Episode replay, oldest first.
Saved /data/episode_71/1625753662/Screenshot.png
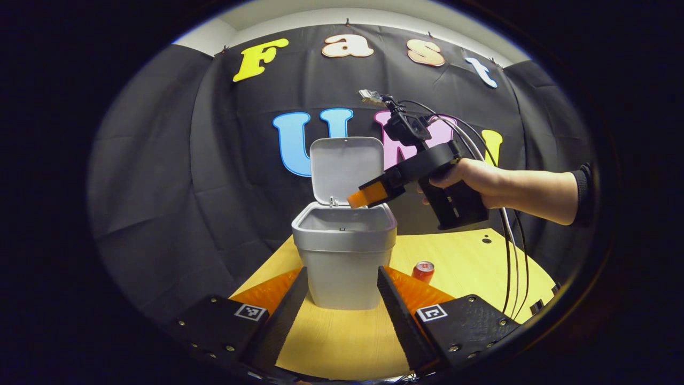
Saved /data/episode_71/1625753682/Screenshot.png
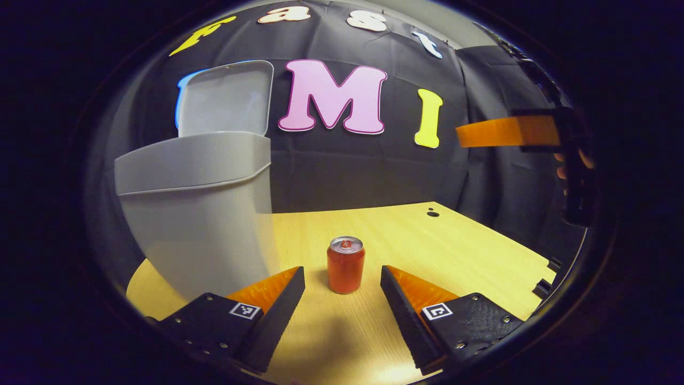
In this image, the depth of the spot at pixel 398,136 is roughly 58.5 centimeters.
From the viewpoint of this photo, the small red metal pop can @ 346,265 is 25.8 centimeters away.
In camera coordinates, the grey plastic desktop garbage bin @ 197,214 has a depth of 10.1 centimeters.
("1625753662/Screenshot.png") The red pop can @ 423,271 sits 39.8 centimeters from the camera.
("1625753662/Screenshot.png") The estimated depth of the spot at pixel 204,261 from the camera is 61.1 centimeters.
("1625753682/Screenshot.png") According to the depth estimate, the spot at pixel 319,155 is 55.4 centimeters from the camera.
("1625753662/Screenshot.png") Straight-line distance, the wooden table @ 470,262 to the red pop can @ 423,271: 32.5 centimeters.
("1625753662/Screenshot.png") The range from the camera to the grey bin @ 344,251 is 29.5 centimeters.
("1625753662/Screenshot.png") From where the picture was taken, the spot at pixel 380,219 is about 47.2 centimeters away.
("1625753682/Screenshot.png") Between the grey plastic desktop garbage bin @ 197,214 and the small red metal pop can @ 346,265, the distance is 22.7 centimeters.
